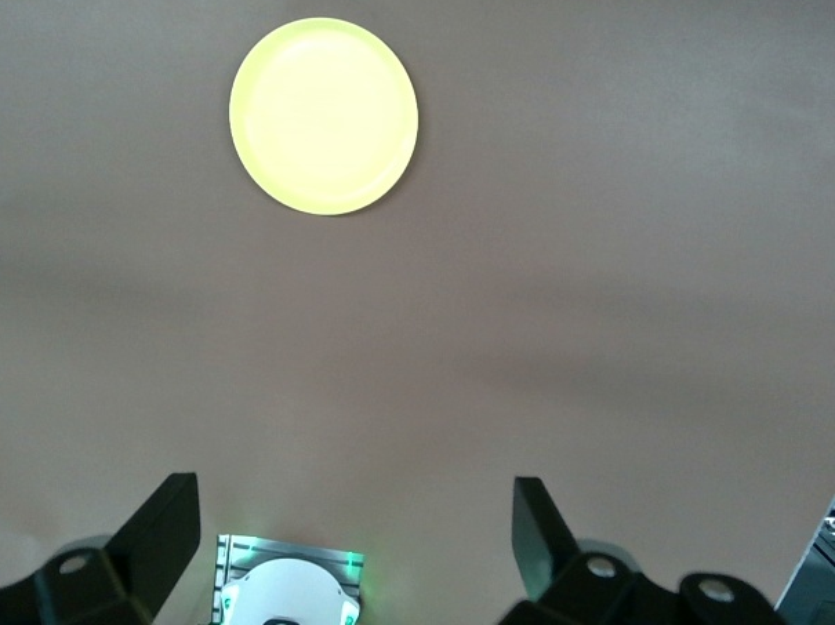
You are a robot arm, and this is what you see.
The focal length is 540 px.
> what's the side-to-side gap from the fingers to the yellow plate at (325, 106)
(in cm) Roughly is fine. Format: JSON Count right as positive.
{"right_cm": -6}
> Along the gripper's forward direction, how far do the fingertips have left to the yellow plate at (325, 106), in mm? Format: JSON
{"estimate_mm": 396}
